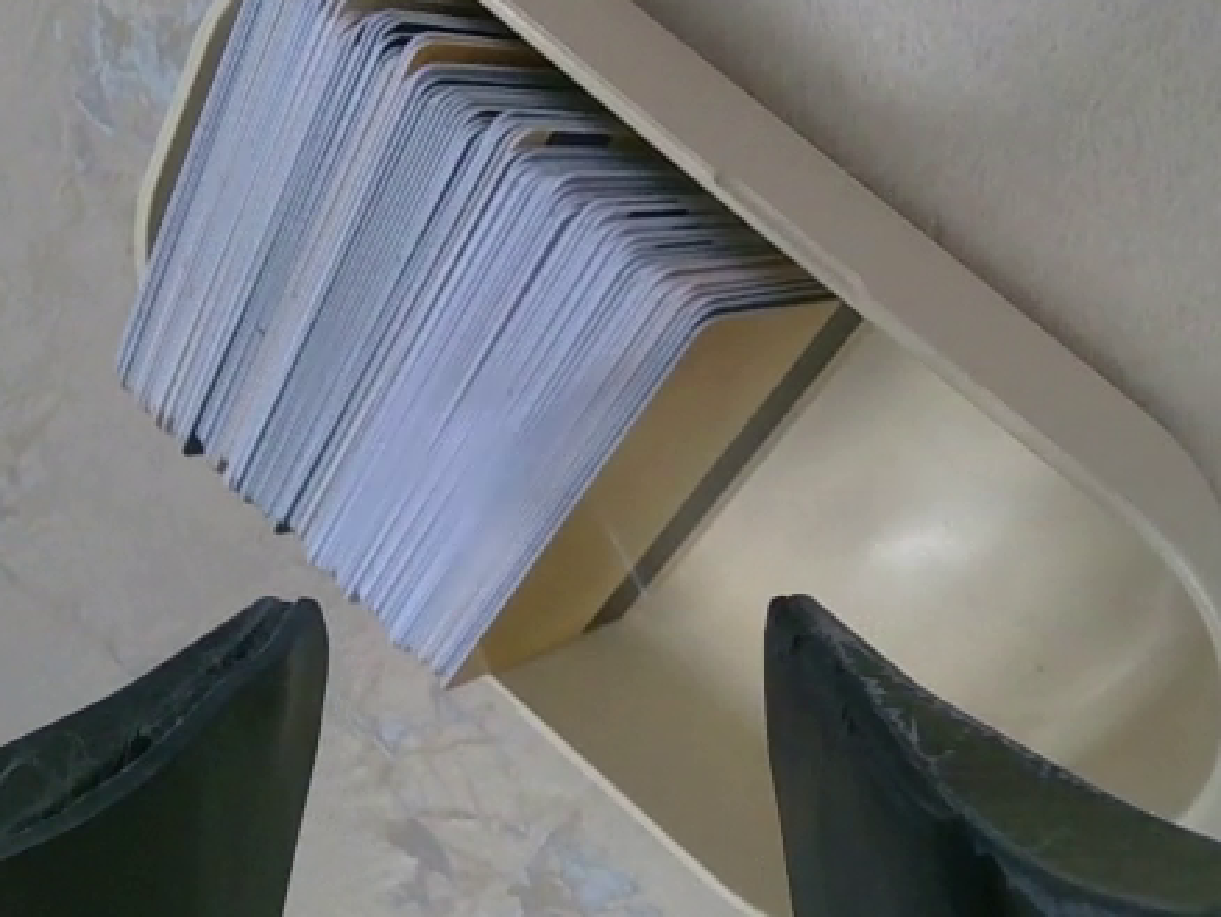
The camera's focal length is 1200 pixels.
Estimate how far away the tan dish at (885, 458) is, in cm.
20.5
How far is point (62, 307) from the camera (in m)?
0.291
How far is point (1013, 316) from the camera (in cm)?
17.9
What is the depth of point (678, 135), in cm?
15.7
